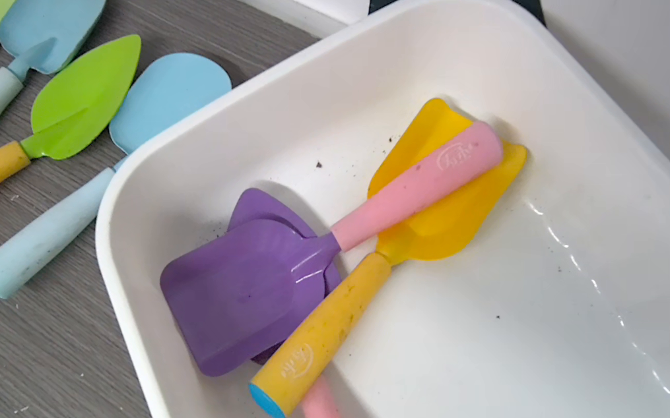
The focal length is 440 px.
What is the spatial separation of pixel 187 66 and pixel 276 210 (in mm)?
133

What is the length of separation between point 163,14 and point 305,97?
0.597 ft

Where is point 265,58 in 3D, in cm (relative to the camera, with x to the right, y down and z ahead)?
(-5.4, -10.1, 34.0)

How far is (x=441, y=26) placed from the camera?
265 mm

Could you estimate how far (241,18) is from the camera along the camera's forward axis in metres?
0.357

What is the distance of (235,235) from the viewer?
0.249 metres

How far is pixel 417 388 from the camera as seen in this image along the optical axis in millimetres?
241

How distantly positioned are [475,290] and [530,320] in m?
0.033

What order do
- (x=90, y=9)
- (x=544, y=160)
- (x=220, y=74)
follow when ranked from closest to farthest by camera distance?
(x=544, y=160) → (x=220, y=74) → (x=90, y=9)

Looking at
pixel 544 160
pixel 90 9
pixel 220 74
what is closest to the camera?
pixel 544 160

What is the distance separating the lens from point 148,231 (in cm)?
23.4

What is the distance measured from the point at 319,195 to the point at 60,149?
0.620 feet

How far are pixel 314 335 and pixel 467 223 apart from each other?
10.5 cm

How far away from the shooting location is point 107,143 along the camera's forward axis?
312 mm

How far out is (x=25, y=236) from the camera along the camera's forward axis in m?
0.253

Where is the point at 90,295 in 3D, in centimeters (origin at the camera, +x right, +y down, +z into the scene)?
(-15.9, 5.2, 26.9)

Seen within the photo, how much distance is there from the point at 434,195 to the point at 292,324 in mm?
100

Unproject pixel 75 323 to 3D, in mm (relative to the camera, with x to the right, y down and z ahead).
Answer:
(-166, 68, 261)

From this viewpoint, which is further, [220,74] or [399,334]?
[220,74]

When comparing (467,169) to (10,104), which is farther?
(10,104)

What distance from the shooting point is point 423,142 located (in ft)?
0.892

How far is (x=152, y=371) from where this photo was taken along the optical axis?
177 mm
